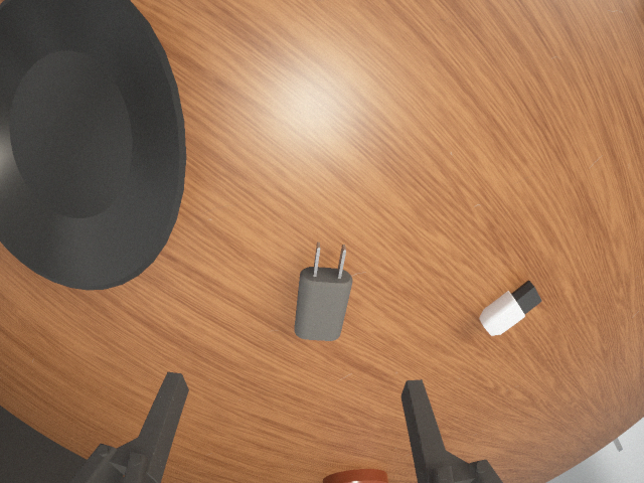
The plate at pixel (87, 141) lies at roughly 12.8 cm from the camera.
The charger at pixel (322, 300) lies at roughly 16.6 cm from the camera.
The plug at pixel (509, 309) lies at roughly 18.2 cm from the camera.
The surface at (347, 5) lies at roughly 10.9 cm from the camera.
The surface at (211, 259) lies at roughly 17.0 cm from the camera.
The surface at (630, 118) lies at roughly 12.8 cm from the camera.
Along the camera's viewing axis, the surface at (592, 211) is 16.2 cm out.
